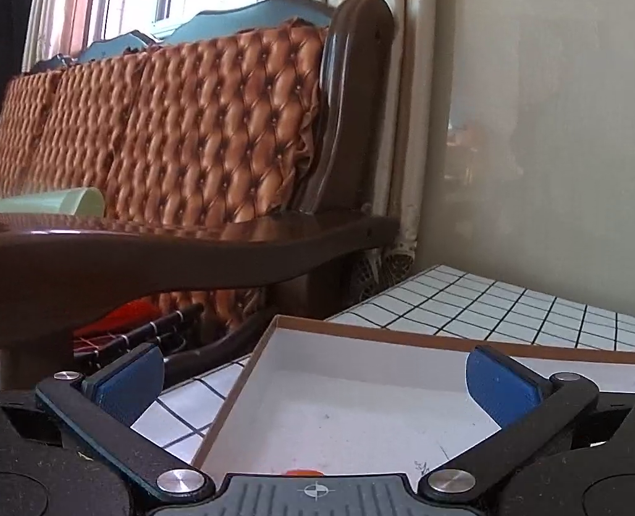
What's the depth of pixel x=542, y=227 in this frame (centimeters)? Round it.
Maybe 63cm.
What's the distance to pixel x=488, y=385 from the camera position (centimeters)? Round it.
Somewhere near 12cm.
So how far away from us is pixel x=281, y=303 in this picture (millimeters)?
Somewhere near 620mm.
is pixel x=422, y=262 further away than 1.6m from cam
no
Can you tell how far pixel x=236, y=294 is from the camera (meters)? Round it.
About 0.63m.
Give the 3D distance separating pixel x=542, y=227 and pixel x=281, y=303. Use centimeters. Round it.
Looks like 40cm.
